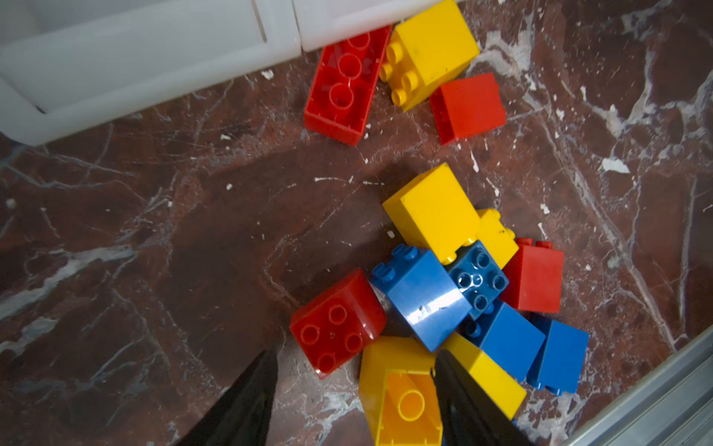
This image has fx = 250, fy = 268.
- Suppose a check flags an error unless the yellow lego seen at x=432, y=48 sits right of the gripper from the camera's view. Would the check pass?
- yes
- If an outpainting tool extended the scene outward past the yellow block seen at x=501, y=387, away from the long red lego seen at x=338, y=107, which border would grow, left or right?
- right
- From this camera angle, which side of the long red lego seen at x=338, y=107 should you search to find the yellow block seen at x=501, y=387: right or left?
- right
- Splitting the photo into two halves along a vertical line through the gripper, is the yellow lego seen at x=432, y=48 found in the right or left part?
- right
